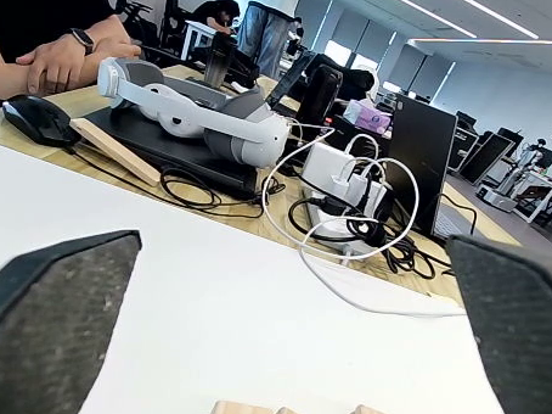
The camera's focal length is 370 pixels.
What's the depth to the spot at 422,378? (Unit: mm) About 345mm from the camera.
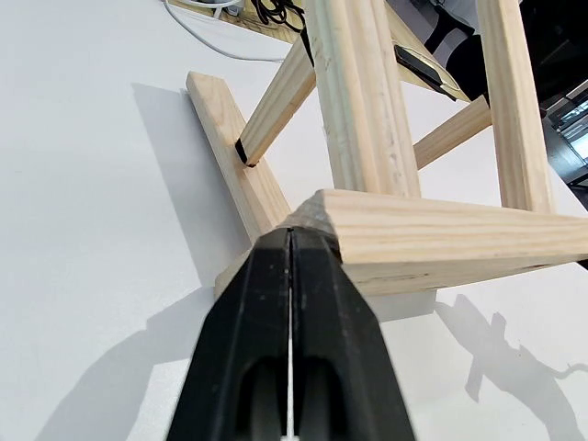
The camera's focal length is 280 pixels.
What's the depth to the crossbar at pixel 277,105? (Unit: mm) About 167mm from the camera.
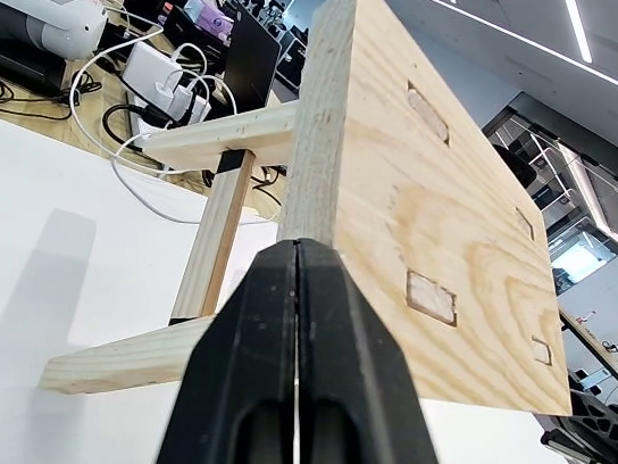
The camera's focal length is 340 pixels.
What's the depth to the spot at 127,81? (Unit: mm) About 537mm from the camera.
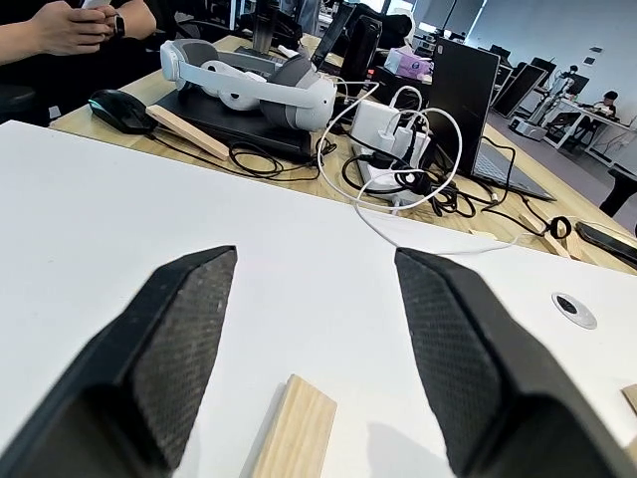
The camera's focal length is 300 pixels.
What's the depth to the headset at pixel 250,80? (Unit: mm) About 456mm from the camera.
